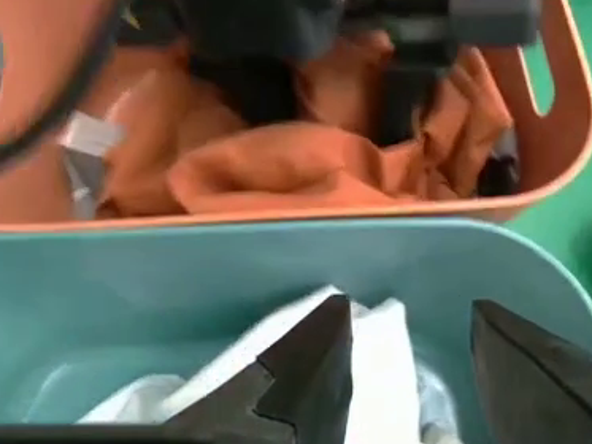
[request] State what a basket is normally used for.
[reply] Holding or carrying things
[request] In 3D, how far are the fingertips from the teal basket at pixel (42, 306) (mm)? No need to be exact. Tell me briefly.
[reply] About 194 millimetres.
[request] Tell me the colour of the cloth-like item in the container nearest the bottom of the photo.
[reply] The cloth-like item is white.
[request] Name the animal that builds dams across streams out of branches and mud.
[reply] The beaver
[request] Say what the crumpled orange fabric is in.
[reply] The crumpled orange fabric is in the orange basket.
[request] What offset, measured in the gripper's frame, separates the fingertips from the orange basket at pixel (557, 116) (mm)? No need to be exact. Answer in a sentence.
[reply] Travel 73 millimetres right, 23 millimetres up and 134 millimetres forward.
